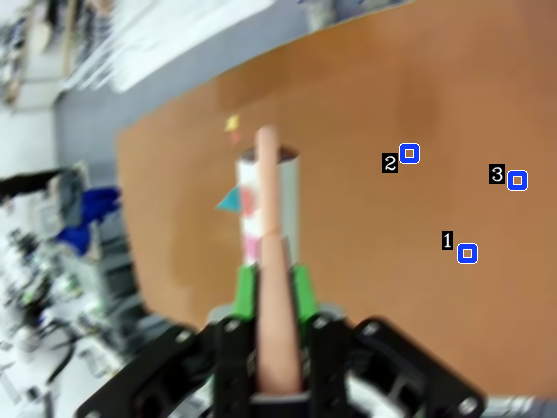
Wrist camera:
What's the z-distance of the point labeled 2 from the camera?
approximately 39.6 cm

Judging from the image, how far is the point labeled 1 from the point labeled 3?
approximately 11.8 cm

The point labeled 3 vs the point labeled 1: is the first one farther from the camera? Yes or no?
no

